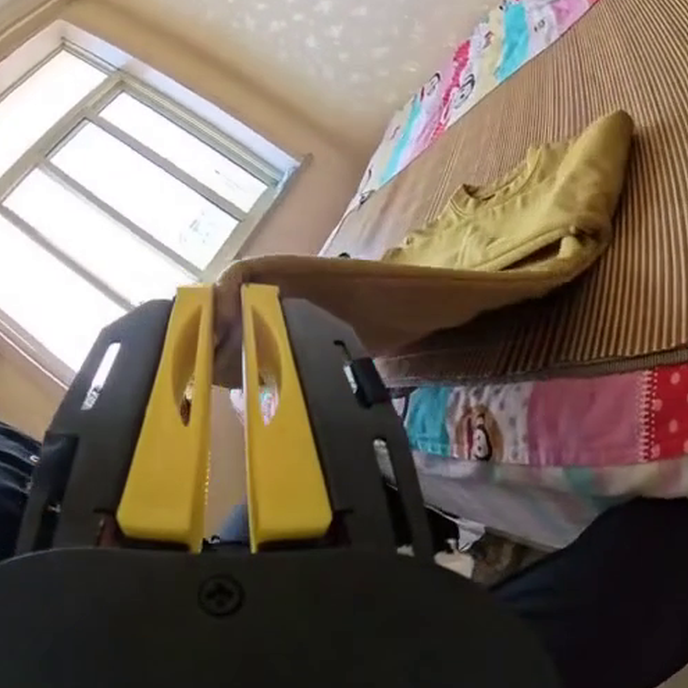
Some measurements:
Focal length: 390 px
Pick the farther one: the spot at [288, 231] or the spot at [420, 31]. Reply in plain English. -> The spot at [288, 231].
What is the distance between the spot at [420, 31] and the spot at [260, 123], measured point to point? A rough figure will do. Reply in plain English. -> Roughly 1.2 meters.
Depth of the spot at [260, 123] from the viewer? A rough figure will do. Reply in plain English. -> I'd estimate 2.2 meters.
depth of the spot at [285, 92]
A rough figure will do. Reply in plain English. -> 2.2 meters, roughly.
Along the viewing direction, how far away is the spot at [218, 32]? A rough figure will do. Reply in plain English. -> Looks like 1.9 meters.
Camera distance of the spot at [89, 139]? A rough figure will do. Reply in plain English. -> Around 1.9 meters.
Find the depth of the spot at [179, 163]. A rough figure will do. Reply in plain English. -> Around 2.2 meters.
